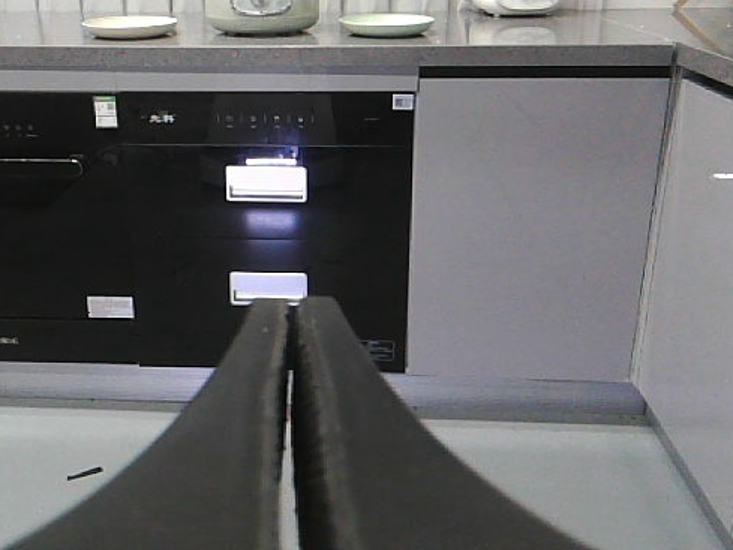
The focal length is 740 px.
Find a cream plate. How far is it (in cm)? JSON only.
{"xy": [110, 26], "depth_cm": 155.4}
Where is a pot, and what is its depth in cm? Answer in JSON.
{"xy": [251, 2], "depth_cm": 147.4}
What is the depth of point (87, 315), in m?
1.624
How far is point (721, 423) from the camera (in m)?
1.204
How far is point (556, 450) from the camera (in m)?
1.517
